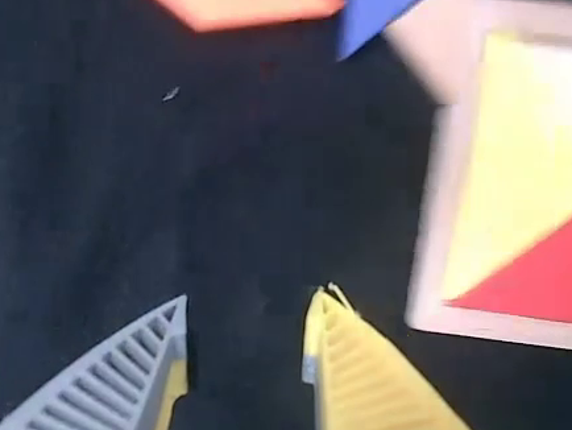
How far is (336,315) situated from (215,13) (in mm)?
112

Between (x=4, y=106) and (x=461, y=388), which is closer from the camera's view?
(x=4, y=106)

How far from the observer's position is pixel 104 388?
9.5 cm

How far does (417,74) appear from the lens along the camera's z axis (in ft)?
0.660

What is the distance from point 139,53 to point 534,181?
137 mm

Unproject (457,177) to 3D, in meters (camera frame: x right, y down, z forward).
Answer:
(0.057, -0.013, 0.208)

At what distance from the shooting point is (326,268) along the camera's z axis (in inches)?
8.28

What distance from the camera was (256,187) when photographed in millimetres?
203

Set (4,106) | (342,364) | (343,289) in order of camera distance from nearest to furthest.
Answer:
(342,364)
(4,106)
(343,289)

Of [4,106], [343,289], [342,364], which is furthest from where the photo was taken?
[343,289]

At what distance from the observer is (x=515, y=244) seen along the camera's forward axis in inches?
8.36

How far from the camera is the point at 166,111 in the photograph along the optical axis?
0.641 ft

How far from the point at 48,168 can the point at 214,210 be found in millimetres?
57

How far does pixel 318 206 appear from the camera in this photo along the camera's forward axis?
206 mm

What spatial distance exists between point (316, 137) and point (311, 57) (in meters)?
0.026

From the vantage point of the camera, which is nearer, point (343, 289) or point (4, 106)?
point (4, 106)

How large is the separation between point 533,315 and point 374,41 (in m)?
0.109

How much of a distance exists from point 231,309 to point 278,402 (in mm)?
40

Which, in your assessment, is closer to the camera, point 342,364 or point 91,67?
point 342,364

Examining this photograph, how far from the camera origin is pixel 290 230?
0.207 metres

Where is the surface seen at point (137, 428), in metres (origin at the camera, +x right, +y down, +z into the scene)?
(-0.023, 0.033, 0.090)

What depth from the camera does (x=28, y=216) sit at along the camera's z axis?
196mm

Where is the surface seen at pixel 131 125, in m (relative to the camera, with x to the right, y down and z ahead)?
(-0.051, -0.030, 0.195)
